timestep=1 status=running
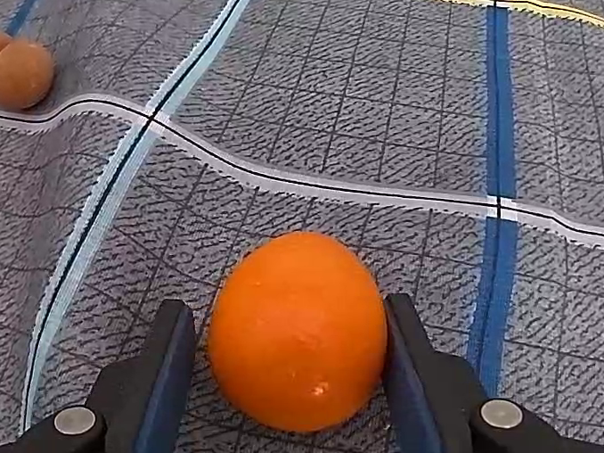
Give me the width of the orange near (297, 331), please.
about 35 mm

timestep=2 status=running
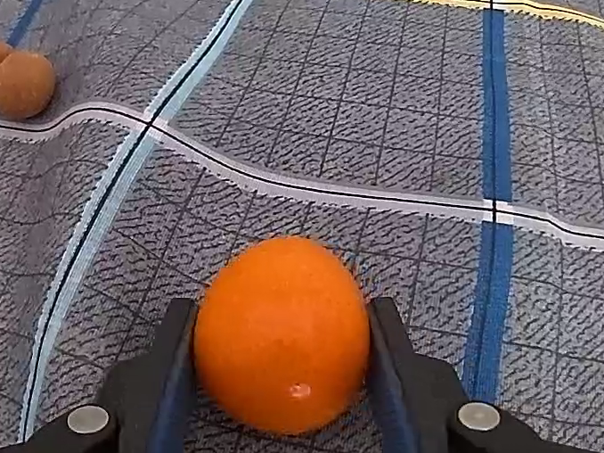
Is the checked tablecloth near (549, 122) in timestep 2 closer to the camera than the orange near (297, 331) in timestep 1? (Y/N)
N

